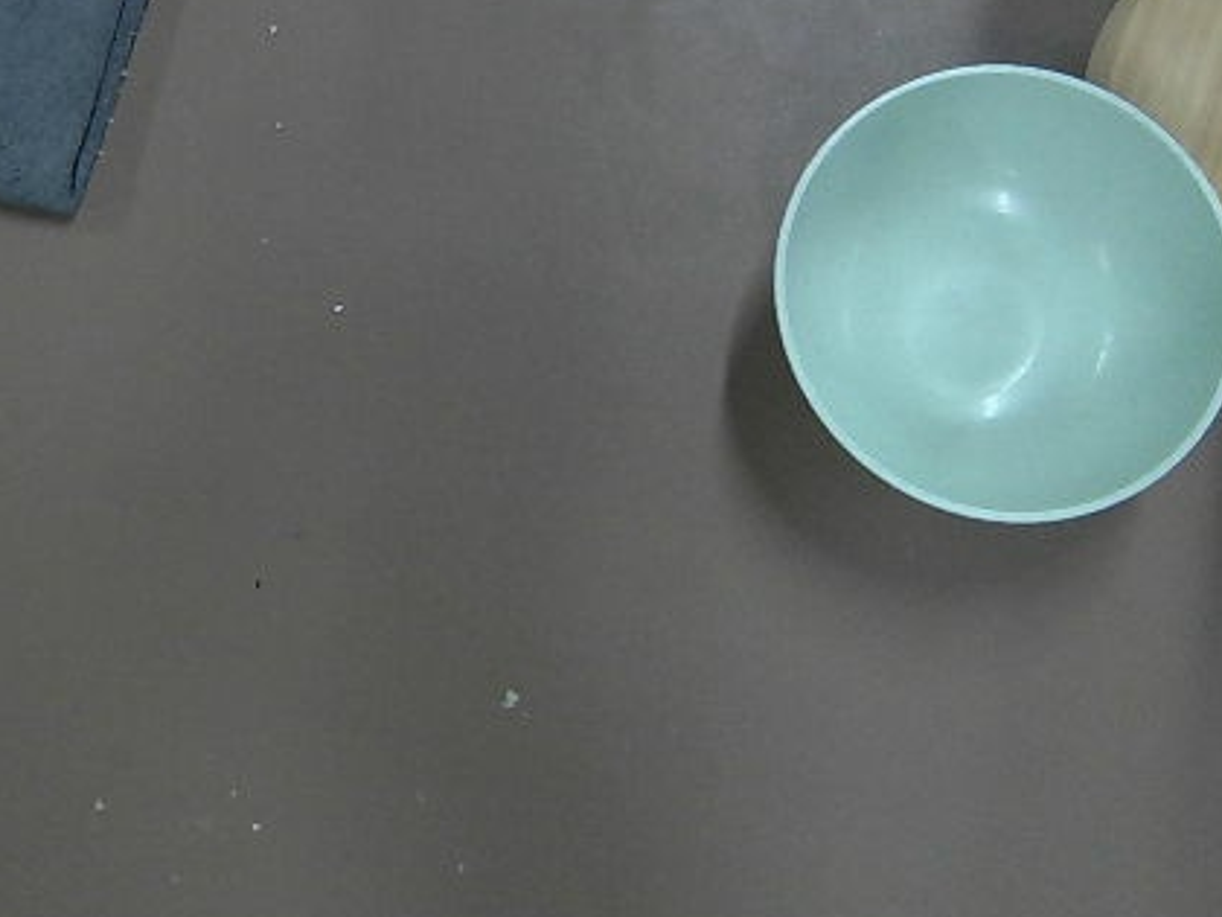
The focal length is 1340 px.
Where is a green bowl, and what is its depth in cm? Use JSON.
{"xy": [1008, 278], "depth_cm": 42.9}
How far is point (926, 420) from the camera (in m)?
0.42
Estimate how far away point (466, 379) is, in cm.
44.2
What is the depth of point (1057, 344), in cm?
42.3
